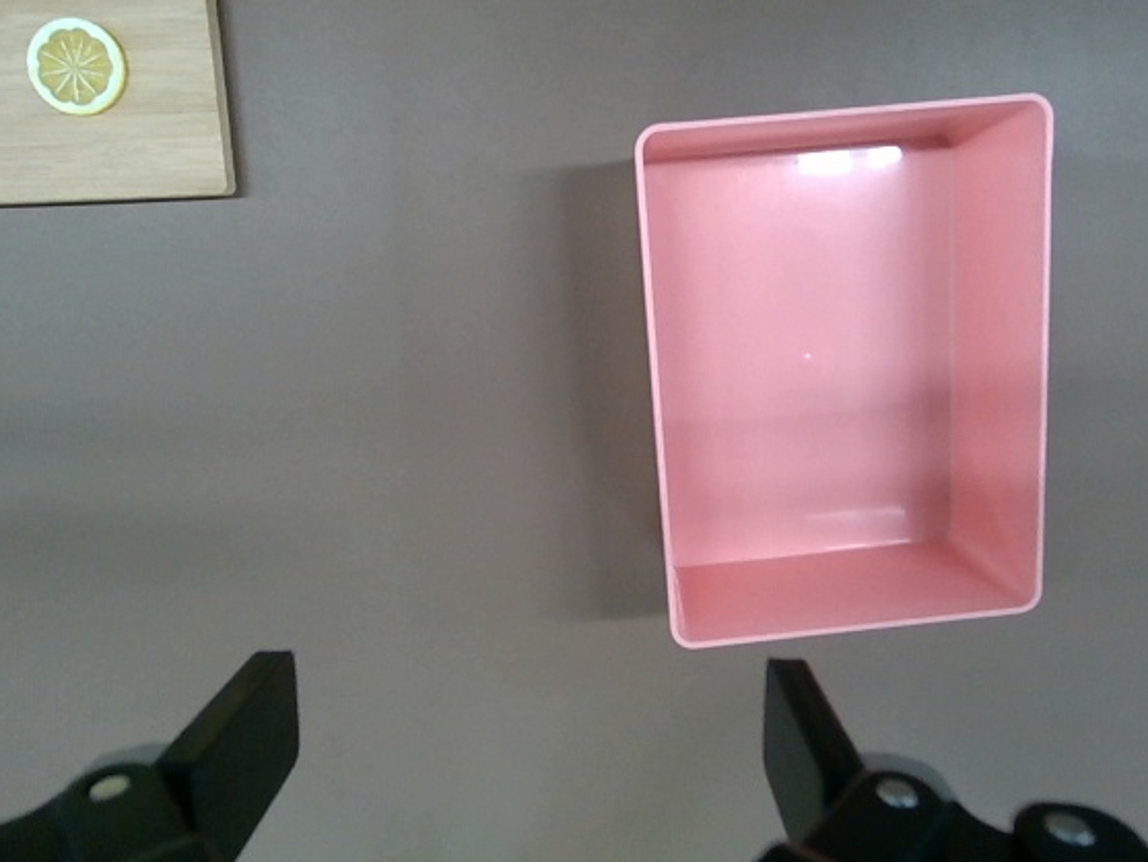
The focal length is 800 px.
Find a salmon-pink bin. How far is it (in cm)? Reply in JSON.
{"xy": [848, 260], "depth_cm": 56.2}
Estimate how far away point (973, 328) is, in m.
0.550
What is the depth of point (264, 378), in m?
0.562
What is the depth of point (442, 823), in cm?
63.4
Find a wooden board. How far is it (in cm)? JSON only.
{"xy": [1, 147], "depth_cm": 51.1}
